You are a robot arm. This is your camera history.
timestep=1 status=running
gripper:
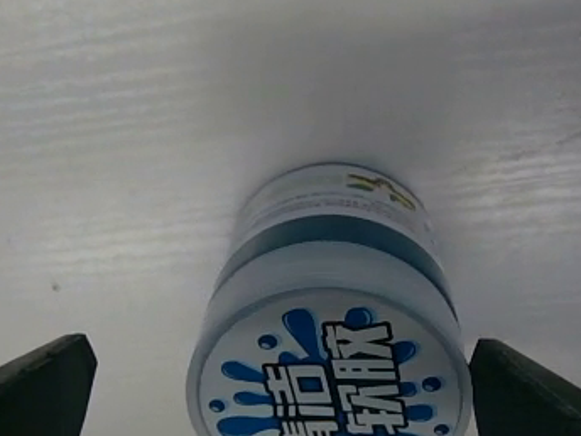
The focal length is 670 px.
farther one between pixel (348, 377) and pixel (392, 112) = pixel (392, 112)
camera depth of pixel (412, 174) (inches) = 7.6
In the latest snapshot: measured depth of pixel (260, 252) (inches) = 5.9
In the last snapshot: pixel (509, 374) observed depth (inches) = 4.7
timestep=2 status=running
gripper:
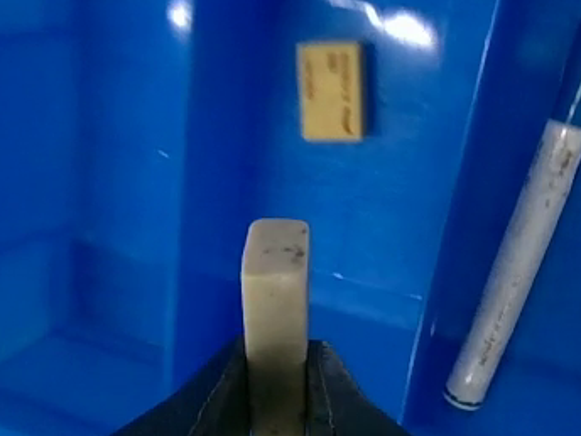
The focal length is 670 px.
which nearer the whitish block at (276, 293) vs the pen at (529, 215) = whitish block
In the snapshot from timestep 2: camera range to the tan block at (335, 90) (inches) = 8.9
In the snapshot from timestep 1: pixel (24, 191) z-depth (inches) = 8.0
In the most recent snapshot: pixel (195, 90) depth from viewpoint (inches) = 8.0
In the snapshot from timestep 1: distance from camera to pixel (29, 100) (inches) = 7.5
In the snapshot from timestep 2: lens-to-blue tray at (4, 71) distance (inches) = 9.3
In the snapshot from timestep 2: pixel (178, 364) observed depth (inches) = 9.2
